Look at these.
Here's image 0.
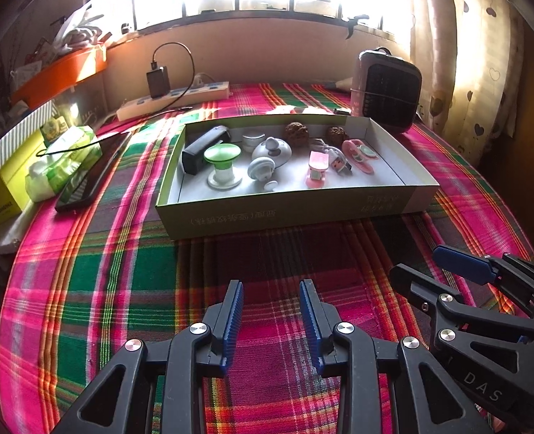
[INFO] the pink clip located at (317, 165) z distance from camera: 18.1 centimetres
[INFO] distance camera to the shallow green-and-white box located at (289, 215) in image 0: 15.6 centimetres
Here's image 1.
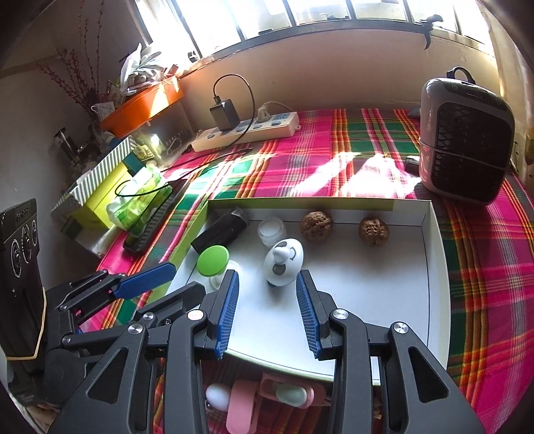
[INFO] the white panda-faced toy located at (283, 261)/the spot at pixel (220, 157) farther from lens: the spot at pixel (220, 157)
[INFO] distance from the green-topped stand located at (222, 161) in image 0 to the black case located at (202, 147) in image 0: 4.4 centimetres
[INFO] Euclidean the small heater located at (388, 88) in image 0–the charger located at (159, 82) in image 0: 42.7 centimetres
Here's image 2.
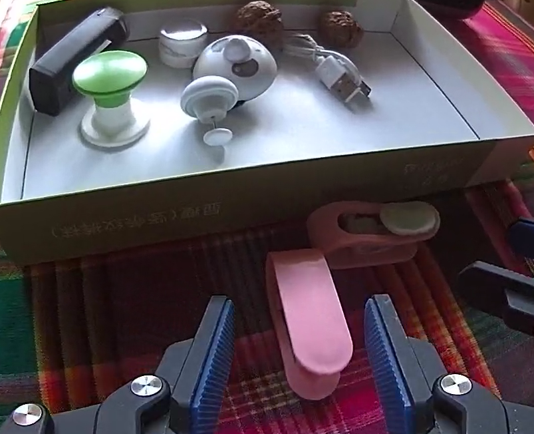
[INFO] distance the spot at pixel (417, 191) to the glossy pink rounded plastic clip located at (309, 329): 8.9 centimetres
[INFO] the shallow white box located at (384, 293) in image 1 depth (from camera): 13.7 centimetres
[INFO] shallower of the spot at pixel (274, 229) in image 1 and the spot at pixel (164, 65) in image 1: the spot at pixel (274, 229) in image 1
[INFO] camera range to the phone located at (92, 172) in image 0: 23.0 centimetres
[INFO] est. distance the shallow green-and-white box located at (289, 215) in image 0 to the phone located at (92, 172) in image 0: 27.5 centimetres
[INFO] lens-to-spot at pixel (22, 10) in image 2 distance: 23.7 centimetres
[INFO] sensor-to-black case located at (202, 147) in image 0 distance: 20.3 centimetres
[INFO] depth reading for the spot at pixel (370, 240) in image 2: 13.7 centimetres
